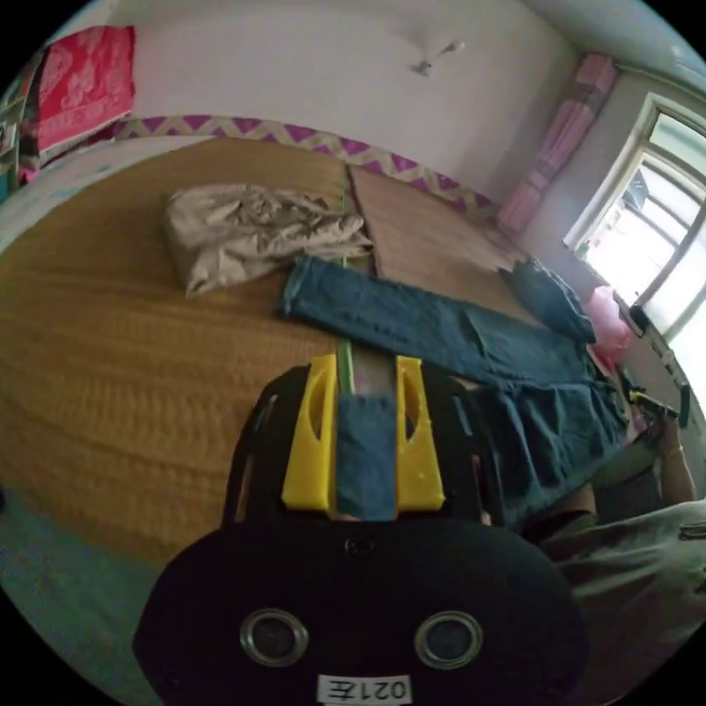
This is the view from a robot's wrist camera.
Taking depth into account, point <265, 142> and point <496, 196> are 71.8 in apart.
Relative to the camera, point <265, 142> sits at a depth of 47.8 in.
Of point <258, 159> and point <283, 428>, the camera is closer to point <283, 428>.
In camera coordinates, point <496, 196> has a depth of 64.5 in.
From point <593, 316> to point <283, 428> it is 54.6 in.
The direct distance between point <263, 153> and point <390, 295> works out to 45.6 in.
